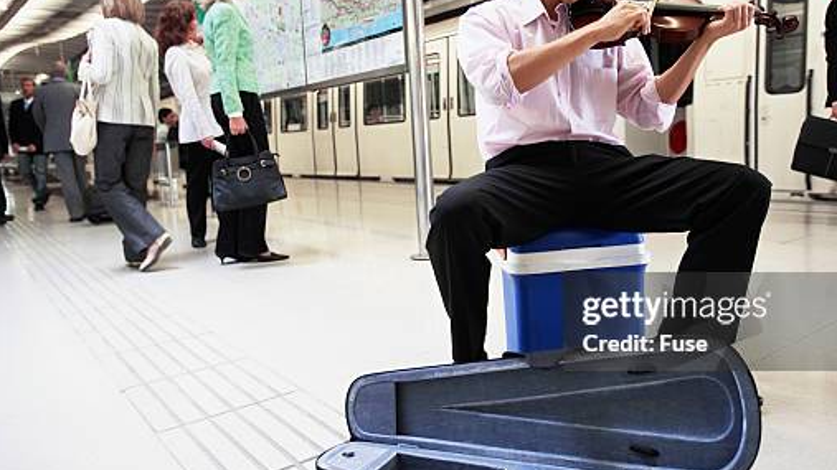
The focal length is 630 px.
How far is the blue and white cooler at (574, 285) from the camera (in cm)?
141.9
